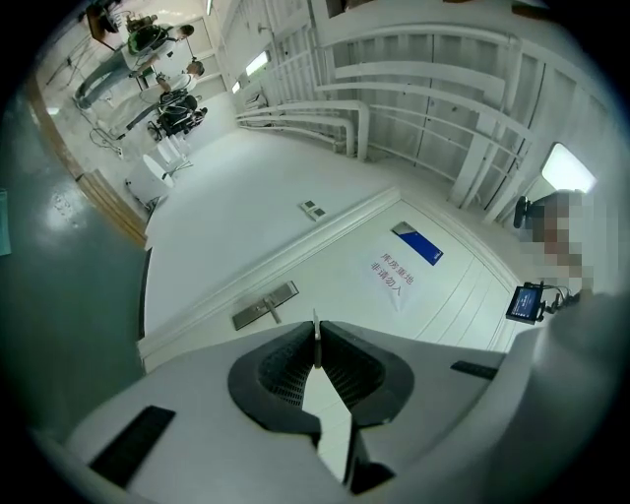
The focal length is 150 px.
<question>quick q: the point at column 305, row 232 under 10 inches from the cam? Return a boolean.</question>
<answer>false</answer>
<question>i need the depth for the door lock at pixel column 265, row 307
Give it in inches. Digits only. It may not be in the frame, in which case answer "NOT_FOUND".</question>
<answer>24.4</answer>
